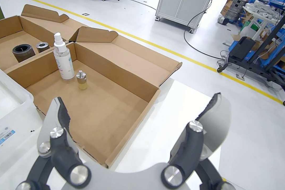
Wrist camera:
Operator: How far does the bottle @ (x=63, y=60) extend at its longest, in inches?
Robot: 5.5 inches.
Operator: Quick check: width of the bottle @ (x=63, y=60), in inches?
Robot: 1.6 inches.
